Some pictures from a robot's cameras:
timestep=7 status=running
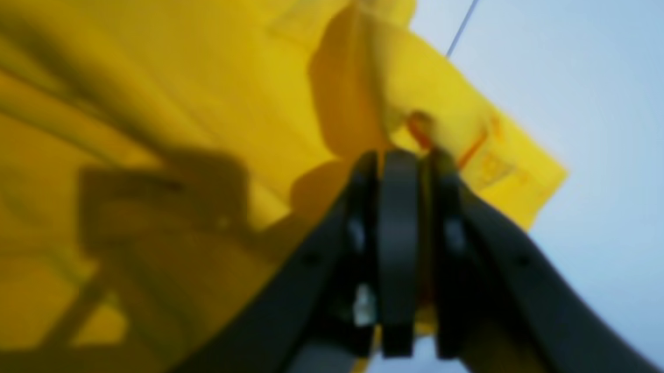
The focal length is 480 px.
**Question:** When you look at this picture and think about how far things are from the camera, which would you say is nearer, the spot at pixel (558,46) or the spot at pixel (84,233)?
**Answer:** the spot at pixel (84,233)

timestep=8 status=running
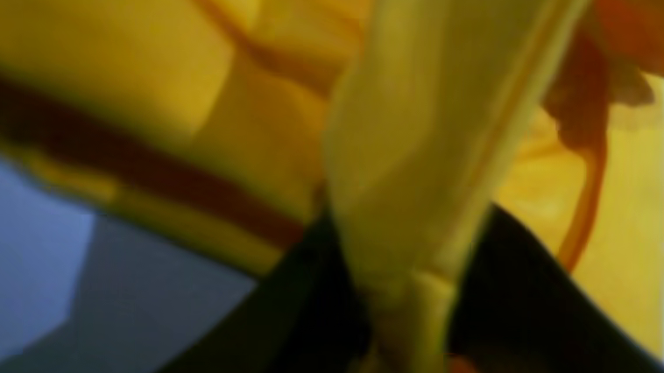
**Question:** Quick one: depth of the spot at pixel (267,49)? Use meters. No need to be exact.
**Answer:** 0.14 meters

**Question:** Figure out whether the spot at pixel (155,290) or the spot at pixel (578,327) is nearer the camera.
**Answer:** the spot at pixel (578,327)

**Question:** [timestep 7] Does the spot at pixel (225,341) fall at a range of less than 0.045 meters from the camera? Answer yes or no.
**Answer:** no

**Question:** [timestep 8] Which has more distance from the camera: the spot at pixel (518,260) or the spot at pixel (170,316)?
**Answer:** the spot at pixel (170,316)

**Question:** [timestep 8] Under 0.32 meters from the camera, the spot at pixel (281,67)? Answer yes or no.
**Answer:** yes

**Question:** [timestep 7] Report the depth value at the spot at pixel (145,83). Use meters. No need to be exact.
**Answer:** 0.18 meters

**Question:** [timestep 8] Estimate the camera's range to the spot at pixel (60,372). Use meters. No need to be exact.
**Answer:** 0.12 meters

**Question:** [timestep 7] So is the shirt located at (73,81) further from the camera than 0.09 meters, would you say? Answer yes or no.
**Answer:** yes

